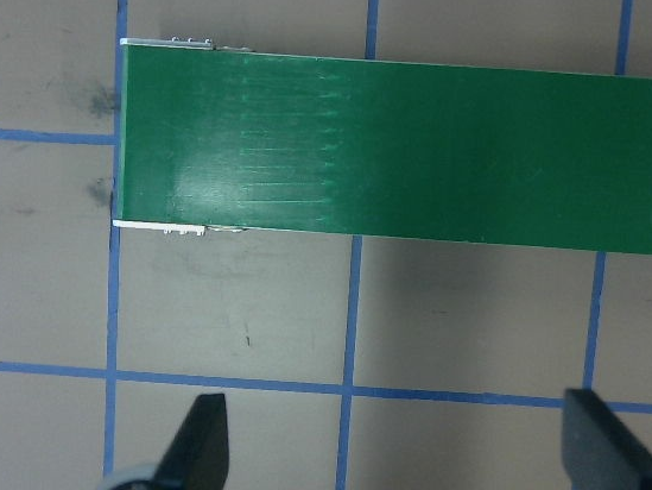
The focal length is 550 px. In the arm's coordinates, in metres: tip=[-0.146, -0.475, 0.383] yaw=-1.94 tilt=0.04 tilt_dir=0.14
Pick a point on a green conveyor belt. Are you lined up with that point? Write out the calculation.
Green conveyor belt: pixel (432, 151)
Going straight down, the gripper lands at: (368, 238)
Gap right in the image ≈ 0.054 m
Gap up in the image ≈ 0.083 m
Image right, in the arm's axes = (cos(yaw), sin(yaw)) = (cos(-1.94), sin(-1.94)) = (-0.361, -0.933)
Image up, in the arm's axes = (-sin(yaw), cos(yaw)) = (0.933, -0.361)
Move = gap right · image right + gap up · image up = 0.054 · (-0.361, -0.933) + 0.083 · (0.933, -0.361) = (0.058, -0.080) m
Goal = tip + move = (-0.146, -0.475) + (0.058, -0.080) = (-0.088, -0.555) m
Length of the move = √(0.058² + (-0.080)²) = 0.099 m
Lined up (within 0.02 m)? 0.099 ≥ 0.02, so no
